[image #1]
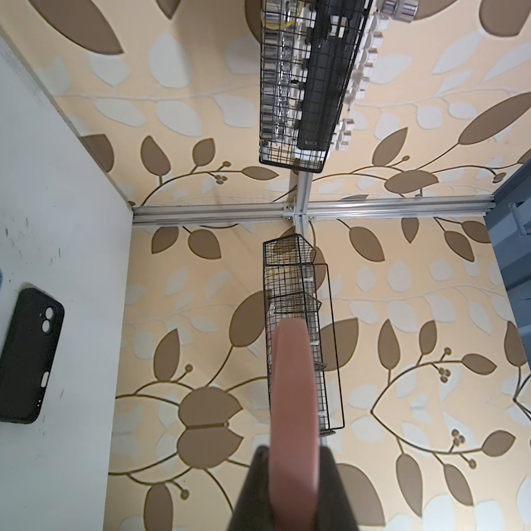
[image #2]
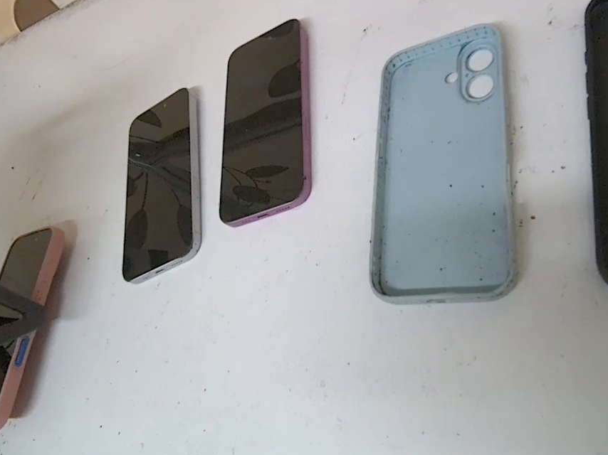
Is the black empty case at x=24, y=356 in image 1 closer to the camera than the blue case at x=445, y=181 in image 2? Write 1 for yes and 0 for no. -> 0
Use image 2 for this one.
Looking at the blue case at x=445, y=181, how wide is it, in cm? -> 7.6
